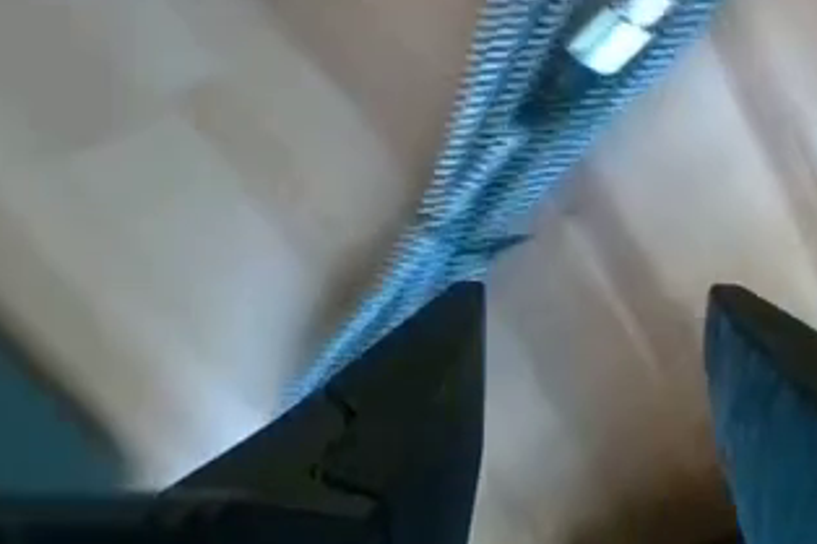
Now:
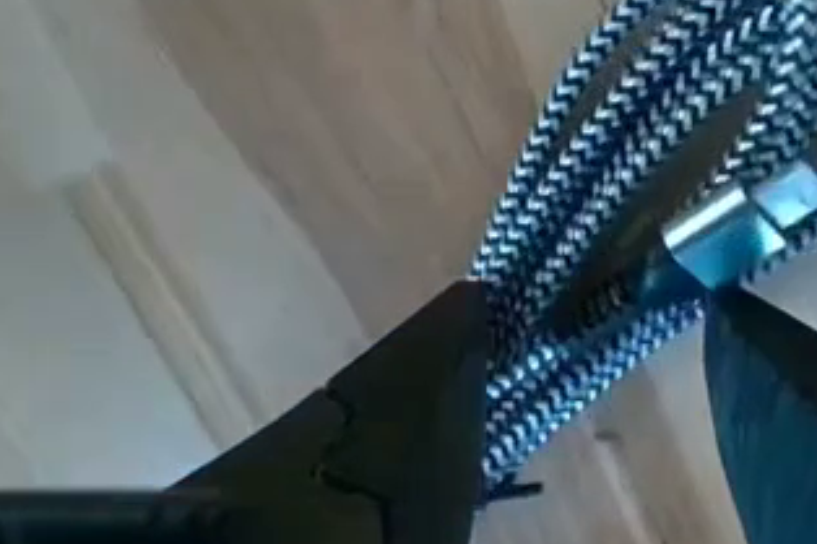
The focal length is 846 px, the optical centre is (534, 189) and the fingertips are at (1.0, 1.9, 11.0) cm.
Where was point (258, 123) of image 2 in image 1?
[308, 28]
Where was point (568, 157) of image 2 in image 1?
[512, 17]
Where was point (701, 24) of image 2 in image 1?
out of view
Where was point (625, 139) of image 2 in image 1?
out of view
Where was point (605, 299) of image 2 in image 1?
[540, 98]
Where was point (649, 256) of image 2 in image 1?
[561, 63]
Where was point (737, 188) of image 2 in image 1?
[613, 10]
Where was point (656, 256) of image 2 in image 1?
[566, 62]
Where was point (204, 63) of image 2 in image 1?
out of view
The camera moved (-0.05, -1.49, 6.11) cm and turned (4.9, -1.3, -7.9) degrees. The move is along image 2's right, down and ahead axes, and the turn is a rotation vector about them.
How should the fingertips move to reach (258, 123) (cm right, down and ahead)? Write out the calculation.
Match in image 1: (308, 28)
Lens distortion: small
Without the rotation = (308, 28) rotated by (-4.9, 1.3, 7.9) degrees = (350, 75)
Shift in x = 350 - 258 = 92 px
Pixels from centre = 350 - 534 = -184 px
Depth = (focal length * move right - pixels from centre * move ahead) / shift = (846 * (-0.05) - (-184) * 6.11) / 92 = (-42.3 - (-1124.24)) / 92 = 1081.94 / 92 = 11.8 cm
Right of the camera = (x - centre x) * depth / focal length = (258 - 534) * 11.8 / 846 = -3.8 cm
Down from the camera = (y - centre y) * depth / focal length = (123 - 189) * 11.8 / 846 = -0.9 cm
Offset = (right, down, depth) - fingertips = (-3.8, -0.9, 11.8) - (1.0, 1.9, 11.0) = (-4.8, -2.8, 0.8) cm
Would closing now pinch that exact spot? no
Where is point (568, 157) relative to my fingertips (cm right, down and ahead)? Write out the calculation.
Match in image 1: (512, 17)
Lens distortion: small
Without the rotation = (512, 17) rotated by (-4.9, 1.3, 7.9) degrees = (550, 91)
Shift in y = 91 - 157 = -66 px
Pixels from centre = 91 - 189 = -98 px
Depth = (focal length * move down - pixels from centre * move ahead) / shift = (846 * (-1.49) - (-98) * 6.11) / (-66) = (-1260.54 - (-598.78)) / (-66) = -661.76 / (-66) = 10.0 cm
Right of the camera = (x - centre x) * depth / focal length = (568 - 534) * 10.0 / 846 = 0.4 cm
Down from the camera = (y - centre y) * depth / focal length = (157 - 189) * 10.0 / 846 = -0.4 cm
Offset = (right, down, depth) - fingertips = (0.4, -0.4, 10.0) - (1.0, 1.9, 11.0) = (-0.6, -2.3, -1.0) cm
Would closing now pinch that exact spot? no
